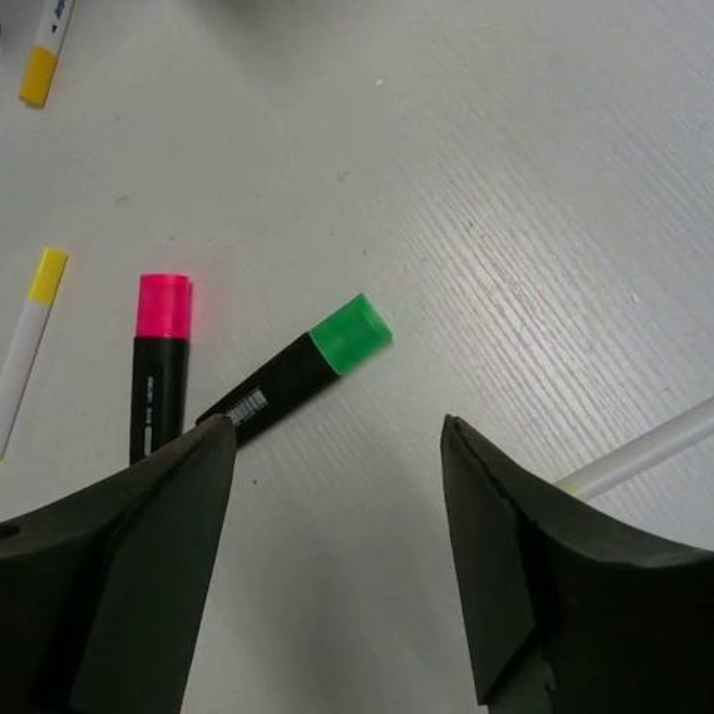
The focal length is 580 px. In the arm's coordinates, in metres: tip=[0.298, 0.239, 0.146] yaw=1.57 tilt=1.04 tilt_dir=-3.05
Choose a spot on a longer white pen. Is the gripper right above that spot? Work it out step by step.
Longer white pen: pixel (2, 412)
Going straight down, the gripper lands at: (394, 439)
Offset right in the picture ≈ -0.210 m
Offset up in the picture ≈ 0.013 m
Picture right, in the arm's axes = (cos(yaw), sin(yaw)) = (cos(1.57), sin(1.57)) = (0.001, 1.000)
Picture up, in the arm's axes = (-sin(yaw), cos(yaw)) = (-1.000, 0.001)
Move = offset right * picture right + offset up * picture up = -0.210 * (0.001, 1.000) + 0.013 * (-1.000, 0.001) = (-0.013, -0.210) m
Goal = tip + move = (0.298, 0.239) + (-0.013, -0.210) = (0.285, 0.029) m
Length of the move = sqrt((-0.013)^2 + (-0.210)^2) = 0.210 m
Lined up (within 0.02 m)? 0.210 >= 0.02, so no
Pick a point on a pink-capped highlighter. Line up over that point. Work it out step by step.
Pink-capped highlighter: pixel (161, 342)
Going straight down, the gripper lands at: (394, 439)
Offset right in the picture ≈ -0.114 m
Offset up in the picture ≈ 0.046 m
Picture right, in the arm's axes = (cos(yaw), sin(yaw)) = (cos(1.57), sin(1.57)) = (0.001, 1.000)
Picture up, in the arm's axes = (-sin(yaw), cos(yaw)) = (-1.000, 0.001)
Move = offset right * picture right + offset up * picture up = -0.114 * (0.001, 1.000) + 0.046 * (-1.000, 0.001) = (-0.046, -0.114) m
Goal = tip + move = (0.298, 0.239) + (-0.046, -0.114) = (0.252, 0.125) m
Length of the move = sqrt((-0.046)^2 + (-0.114)^2) = 0.123 m
Lined up to begin with (within 0.02 m)? 0.123 >= 0.02, so no
